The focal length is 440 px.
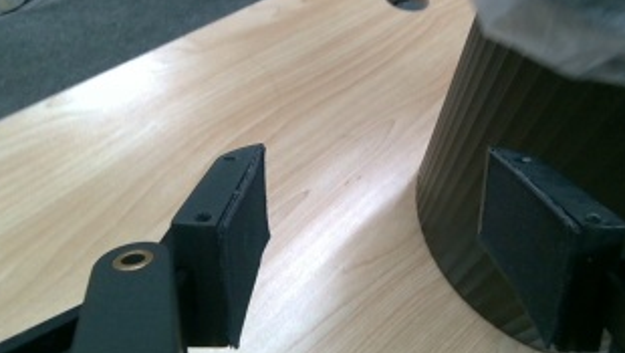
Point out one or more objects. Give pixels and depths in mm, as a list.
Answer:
- bin wall (615, 144): 147 mm

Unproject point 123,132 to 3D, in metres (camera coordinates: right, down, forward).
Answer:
(-0.137, -0.033, 0.325)

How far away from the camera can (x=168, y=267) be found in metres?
0.068

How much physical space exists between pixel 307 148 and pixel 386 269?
0.351 feet

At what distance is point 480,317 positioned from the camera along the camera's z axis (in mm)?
267

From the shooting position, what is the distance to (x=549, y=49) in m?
0.104

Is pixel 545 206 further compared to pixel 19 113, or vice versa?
pixel 19 113

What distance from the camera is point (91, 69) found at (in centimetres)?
124.9

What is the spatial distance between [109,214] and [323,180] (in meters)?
0.141

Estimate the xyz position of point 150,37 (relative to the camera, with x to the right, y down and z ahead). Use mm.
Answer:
(-495, -426, 1342)

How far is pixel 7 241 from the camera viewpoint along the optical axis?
0.273m

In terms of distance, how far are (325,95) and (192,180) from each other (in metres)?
0.128

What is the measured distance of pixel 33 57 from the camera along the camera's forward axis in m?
1.258

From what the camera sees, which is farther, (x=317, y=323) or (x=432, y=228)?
(x=432, y=228)

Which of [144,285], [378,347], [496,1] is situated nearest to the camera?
[144,285]

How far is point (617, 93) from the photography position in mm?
138

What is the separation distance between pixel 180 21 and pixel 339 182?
4.174 feet

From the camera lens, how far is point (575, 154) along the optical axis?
0.162 meters
